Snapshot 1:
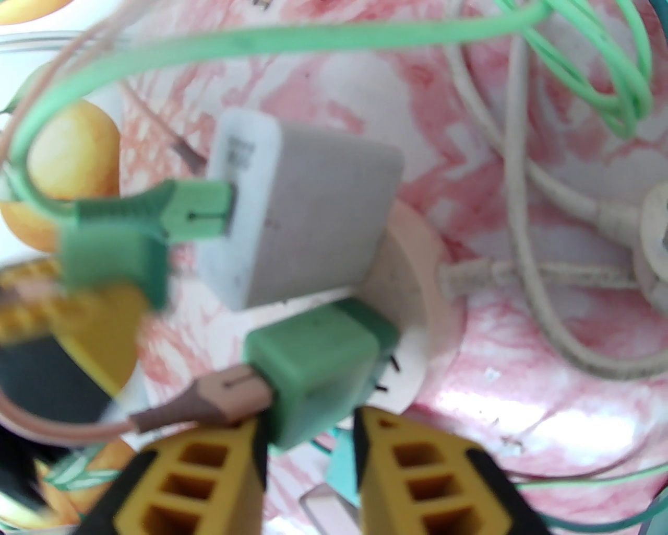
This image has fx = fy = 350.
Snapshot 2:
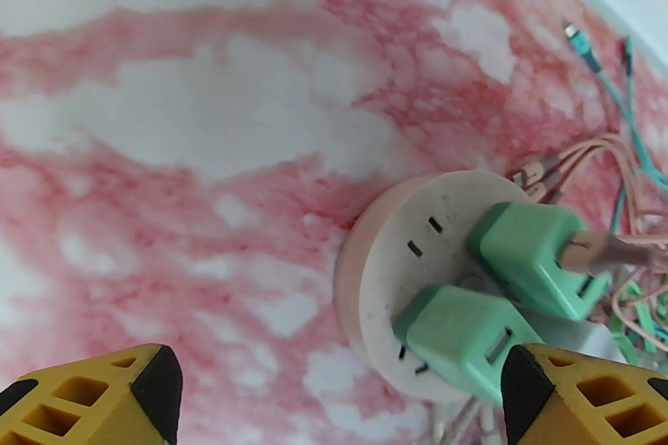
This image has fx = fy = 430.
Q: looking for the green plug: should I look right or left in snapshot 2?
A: right
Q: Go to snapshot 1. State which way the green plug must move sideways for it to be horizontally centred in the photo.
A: right
